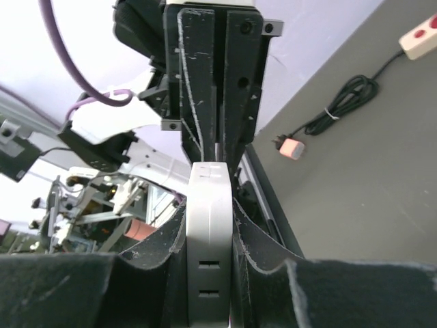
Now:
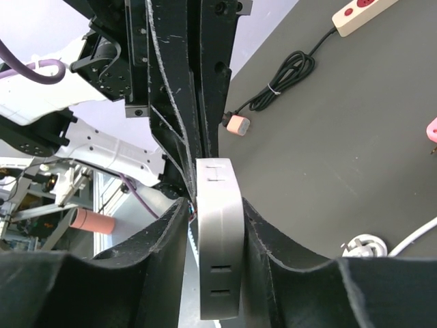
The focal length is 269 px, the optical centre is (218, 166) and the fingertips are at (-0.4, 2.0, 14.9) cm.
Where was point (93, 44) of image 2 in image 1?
[158, 76]
